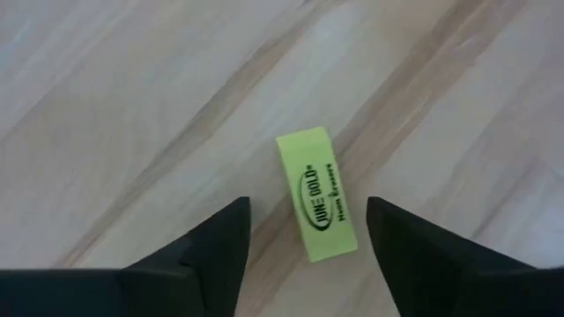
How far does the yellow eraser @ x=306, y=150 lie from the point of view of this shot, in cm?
11.1 cm.
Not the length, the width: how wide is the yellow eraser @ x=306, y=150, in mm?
19 mm.
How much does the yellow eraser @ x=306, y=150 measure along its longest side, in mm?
50 mm.
